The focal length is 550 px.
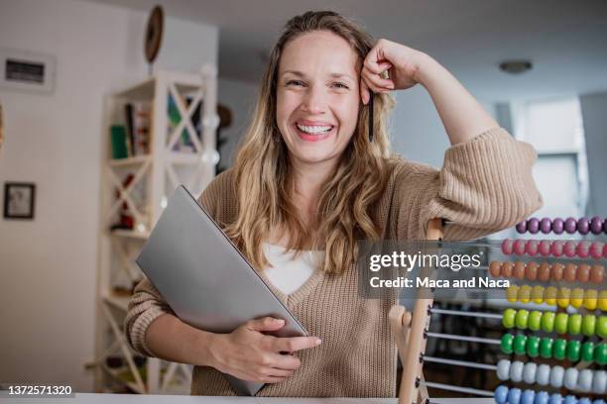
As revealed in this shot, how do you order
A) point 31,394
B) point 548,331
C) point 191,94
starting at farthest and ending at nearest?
point 191,94 > point 31,394 > point 548,331

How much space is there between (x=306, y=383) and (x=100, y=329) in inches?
114

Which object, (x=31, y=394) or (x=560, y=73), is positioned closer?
(x=31, y=394)

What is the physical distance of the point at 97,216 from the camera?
144 inches

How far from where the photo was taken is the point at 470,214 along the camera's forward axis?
2.72 feet

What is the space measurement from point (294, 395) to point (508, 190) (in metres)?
0.55

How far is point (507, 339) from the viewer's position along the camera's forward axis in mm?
785

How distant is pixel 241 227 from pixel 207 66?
2.20m

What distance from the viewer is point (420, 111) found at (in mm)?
1441

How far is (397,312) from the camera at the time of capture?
33.4 inches

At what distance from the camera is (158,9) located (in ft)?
11.2

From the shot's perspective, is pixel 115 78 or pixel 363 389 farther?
pixel 115 78

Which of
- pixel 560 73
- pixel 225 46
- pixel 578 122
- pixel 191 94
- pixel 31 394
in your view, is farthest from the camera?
pixel 578 122

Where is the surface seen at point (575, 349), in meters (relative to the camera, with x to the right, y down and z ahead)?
(0.36, 0.20, 0.73)

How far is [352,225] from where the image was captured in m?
1.10

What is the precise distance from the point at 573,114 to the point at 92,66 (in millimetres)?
5614

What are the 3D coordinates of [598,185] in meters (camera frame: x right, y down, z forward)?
(3.41, -0.19, 6.32)

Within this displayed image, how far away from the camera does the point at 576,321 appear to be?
0.75m

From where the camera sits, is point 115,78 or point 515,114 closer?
point 115,78

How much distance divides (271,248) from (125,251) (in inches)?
107

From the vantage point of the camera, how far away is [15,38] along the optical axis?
135 inches

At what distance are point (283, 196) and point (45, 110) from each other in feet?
9.34

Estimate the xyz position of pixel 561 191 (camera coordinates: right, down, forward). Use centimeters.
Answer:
(320, -13, 679)
